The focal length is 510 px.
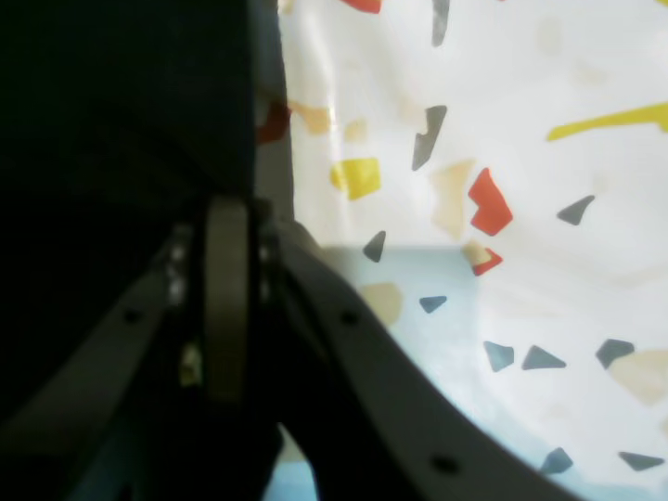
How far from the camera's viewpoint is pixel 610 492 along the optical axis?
0.147m

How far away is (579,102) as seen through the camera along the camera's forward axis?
13.8cm

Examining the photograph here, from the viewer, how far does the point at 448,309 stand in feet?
0.469

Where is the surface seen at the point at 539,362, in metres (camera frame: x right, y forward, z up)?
(0.053, 0.144, -0.030)

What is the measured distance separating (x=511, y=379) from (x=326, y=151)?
78 millimetres

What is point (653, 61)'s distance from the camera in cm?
13.7

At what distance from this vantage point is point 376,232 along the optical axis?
141 mm

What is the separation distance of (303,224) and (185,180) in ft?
0.112

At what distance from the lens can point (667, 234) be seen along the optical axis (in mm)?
141

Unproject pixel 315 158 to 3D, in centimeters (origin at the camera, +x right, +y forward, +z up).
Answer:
(-0.6, 13.9, 2.4)

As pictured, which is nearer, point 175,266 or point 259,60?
point 175,266

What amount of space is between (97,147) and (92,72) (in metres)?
0.020

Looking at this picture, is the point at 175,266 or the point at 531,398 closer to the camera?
the point at 175,266

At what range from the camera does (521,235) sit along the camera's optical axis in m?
0.141

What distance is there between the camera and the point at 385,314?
0.471ft

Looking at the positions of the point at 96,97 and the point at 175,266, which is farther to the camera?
the point at 96,97

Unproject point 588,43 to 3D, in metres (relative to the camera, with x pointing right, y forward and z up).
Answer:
(0.059, 0.137, 0.049)

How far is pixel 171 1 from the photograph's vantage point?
12.9cm

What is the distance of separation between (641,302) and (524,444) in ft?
0.153

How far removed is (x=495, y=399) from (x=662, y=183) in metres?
0.066

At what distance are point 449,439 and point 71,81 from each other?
12.9 cm
